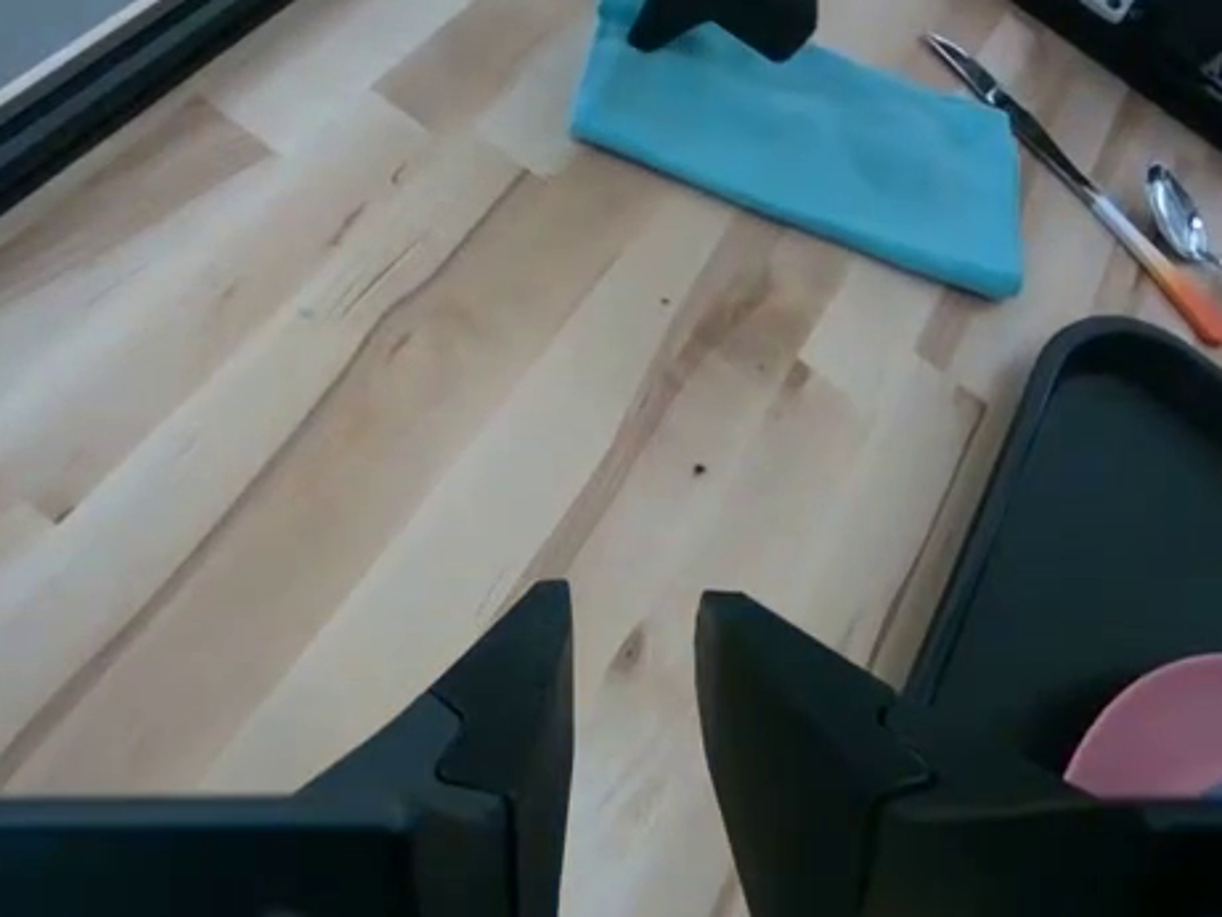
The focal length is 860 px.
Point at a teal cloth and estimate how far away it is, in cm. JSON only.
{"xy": [865, 157], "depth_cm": 43.0}
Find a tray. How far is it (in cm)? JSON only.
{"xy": [1183, 536], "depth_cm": 39.7}
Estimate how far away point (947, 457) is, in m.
0.385
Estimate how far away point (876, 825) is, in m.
0.063
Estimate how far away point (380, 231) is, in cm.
35.2
